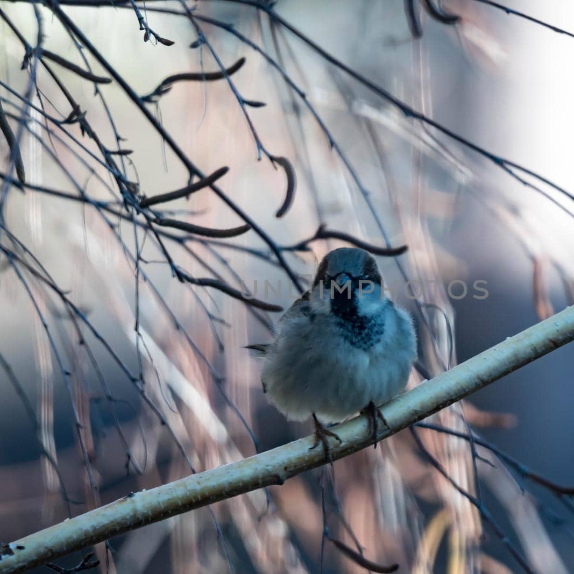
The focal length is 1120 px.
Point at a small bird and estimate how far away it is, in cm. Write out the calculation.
Position in the image: (339, 347)
Edge pixels: (313, 447), (373, 257)
Size in the image = √((373 − 313)² + (447 − 257)²) = 199 px
Real size ≈ 10.5 cm
Depth = focal length × real size / size in the image = 1120 × 10.5 / 199 = 59.1 cm
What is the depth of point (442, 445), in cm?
55.0
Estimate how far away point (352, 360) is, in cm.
57.8
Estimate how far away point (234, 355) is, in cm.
56.0
